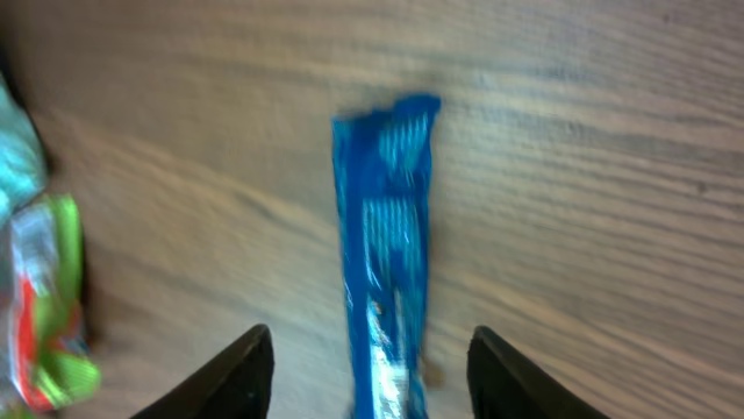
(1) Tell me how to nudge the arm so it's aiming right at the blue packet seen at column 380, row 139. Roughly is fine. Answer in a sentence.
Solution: Move 0 inches right and 1 inch up.
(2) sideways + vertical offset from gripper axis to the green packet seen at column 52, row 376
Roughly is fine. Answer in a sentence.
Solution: It's 7 inches left and 4 inches down in the gripper's frame.
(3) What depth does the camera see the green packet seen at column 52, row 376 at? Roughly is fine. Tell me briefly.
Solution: Estimated at 9 inches.
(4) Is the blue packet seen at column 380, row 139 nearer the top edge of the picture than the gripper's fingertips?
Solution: Yes.
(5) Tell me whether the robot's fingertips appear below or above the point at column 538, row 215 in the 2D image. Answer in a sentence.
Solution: In the 2D image, the robot's fingertips are below the point at column 538, row 215.
